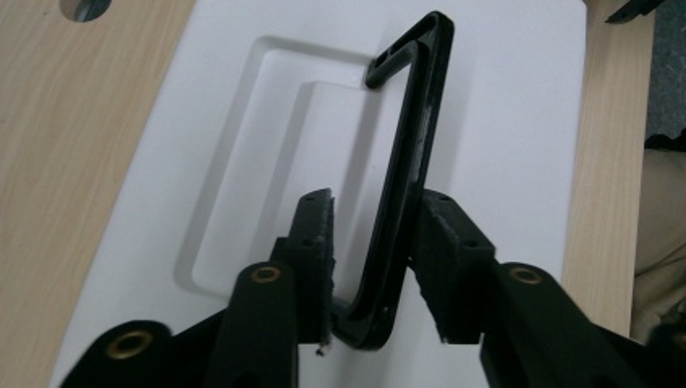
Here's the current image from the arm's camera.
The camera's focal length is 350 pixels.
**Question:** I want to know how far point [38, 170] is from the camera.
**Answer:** Around 30 cm

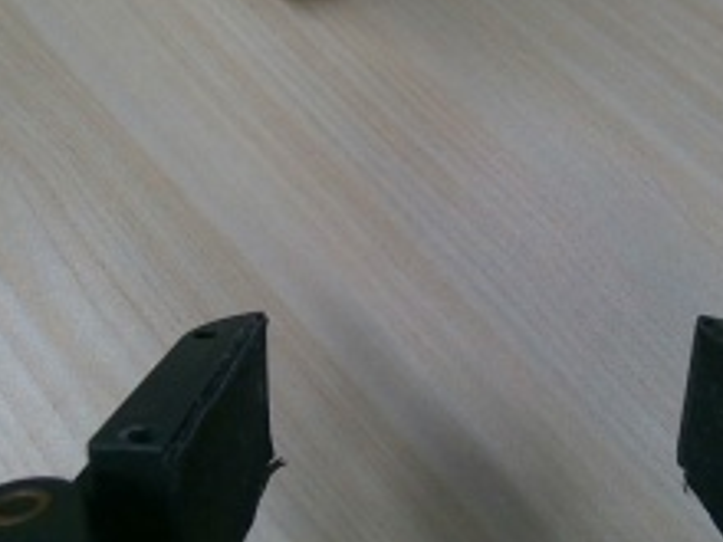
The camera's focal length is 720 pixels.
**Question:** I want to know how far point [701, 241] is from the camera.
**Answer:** Around 14 cm

